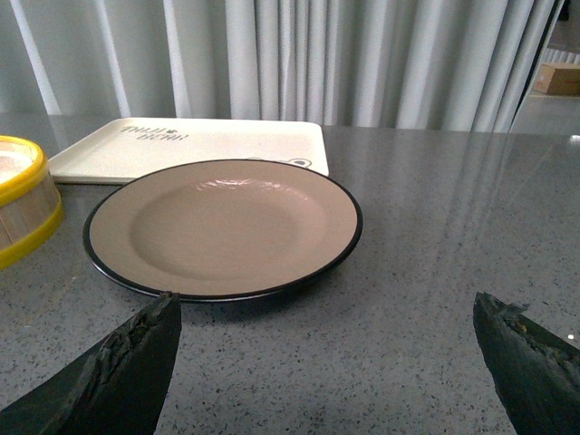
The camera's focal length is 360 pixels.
What's the horizontal direction, as seen in this image, that the round wooden steamer basket near (31,206) should be moved to line up with the gripper? Answer: right
The round wooden steamer basket near (31,206) doesn't move. Which way, right or left, does the plate near (218,230) need to travel in the image to reach it? Answer: left
